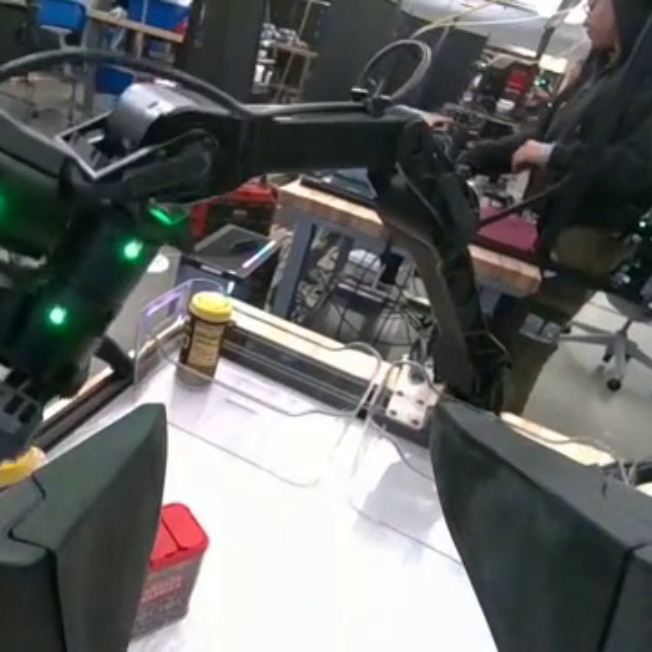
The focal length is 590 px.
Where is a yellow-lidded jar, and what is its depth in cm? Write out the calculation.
Position in the image: (209, 306)
Opposite edges: (194, 385), (214, 291)
Span in pixels = √((214 - 194)² + (385 - 291)²) = 96 px
Real span ≈ 11.5 cm
Depth = focal length × real span / span in pixels = 590 × 11.5 / 96 = 70.7 cm
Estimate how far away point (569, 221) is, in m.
1.657
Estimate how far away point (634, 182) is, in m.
1.504
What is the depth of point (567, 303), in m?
1.787
